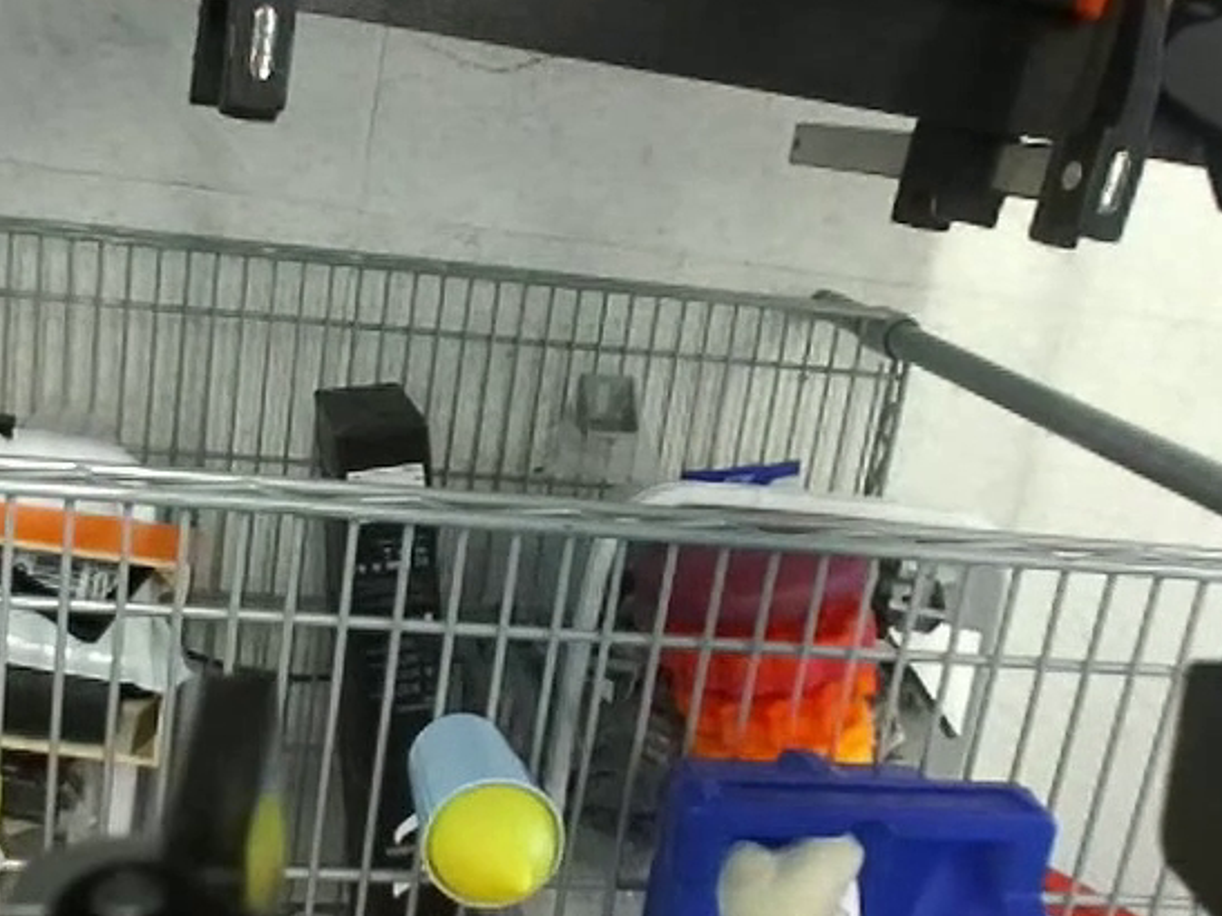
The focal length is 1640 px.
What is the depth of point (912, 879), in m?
0.630
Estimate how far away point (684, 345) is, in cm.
130.0
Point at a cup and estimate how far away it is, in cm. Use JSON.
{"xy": [492, 838], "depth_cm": 54.6}
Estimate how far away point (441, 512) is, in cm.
60.4
